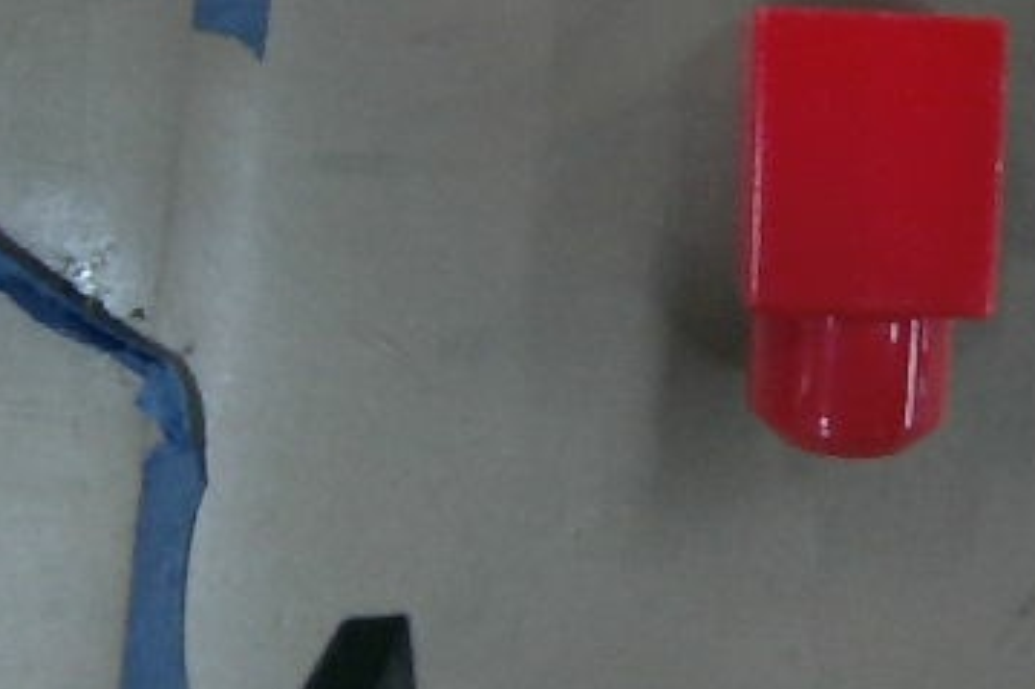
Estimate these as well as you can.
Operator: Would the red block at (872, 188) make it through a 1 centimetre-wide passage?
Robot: Nope
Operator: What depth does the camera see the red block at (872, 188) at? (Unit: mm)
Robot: Roughly 163 millimetres from the viewpoint.
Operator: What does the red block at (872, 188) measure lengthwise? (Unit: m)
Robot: Around 0.056 metres long.
